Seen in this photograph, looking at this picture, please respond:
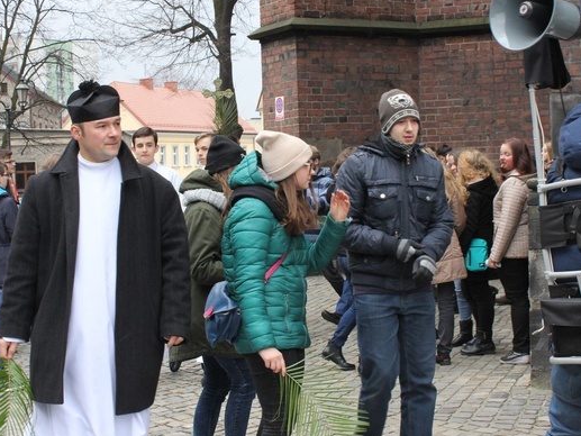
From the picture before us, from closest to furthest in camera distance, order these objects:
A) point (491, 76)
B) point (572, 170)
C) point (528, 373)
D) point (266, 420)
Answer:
point (572, 170), point (266, 420), point (528, 373), point (491, 76)

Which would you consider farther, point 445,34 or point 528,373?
point 445,34

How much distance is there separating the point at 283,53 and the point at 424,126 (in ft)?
7.29

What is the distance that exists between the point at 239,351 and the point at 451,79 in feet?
31.4

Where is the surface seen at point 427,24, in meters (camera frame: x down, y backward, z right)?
(-2.64, -13.43, 1.86)

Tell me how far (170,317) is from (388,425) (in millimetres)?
2839

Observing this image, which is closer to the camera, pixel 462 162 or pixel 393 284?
pixel 393 284

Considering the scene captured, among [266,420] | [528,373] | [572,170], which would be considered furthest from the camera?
[528,373]

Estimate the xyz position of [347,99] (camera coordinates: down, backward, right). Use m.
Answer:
(-1.58, -13.18, 0.76)

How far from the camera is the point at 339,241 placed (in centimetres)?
478

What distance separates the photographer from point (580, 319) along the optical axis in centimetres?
372

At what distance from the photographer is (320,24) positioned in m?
12.8

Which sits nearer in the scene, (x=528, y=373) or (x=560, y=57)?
(x=560, y=57)

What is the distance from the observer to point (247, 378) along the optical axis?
5247 mm

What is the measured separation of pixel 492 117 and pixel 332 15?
8.38ft

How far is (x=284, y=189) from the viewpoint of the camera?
15.4 ft

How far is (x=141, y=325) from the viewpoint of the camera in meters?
4.13

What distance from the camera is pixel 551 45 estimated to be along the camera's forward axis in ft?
14.3

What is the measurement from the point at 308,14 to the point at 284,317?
8822 millimetres

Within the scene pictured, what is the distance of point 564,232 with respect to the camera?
3.84 metres

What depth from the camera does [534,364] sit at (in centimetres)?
725

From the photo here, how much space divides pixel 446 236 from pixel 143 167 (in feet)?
5.91

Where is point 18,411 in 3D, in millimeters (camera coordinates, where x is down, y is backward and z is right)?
(802, -4068, -1125)
